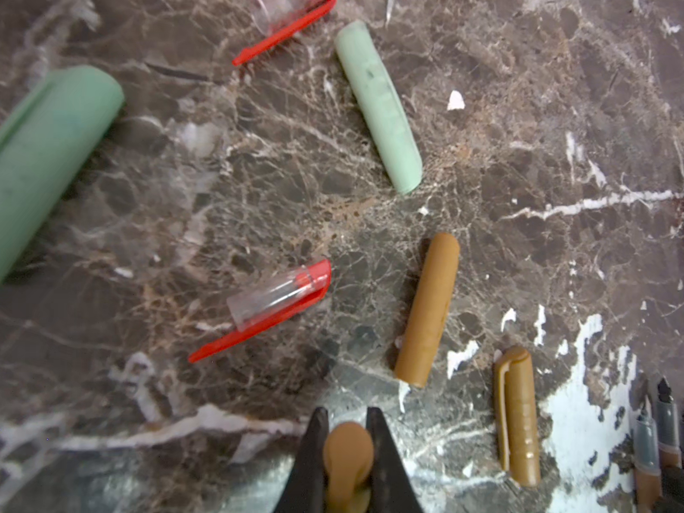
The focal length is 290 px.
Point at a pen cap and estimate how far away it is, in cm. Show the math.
Location: (515, 406)
Edges: (496, 418), (536, 415)
Size in the image = √((536 − 496)² + (418 − 415)²) = 40 px
Actual size ≈ 1.8 cm
Distance = focal length × actual size ÷ size in the image = 290 × 1.8 ÷ 40 = 13.1 cm
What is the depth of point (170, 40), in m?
0.091
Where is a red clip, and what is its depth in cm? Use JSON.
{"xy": [309, 18], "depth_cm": 10.2}
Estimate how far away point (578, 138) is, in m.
0.169
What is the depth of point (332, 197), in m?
0.111
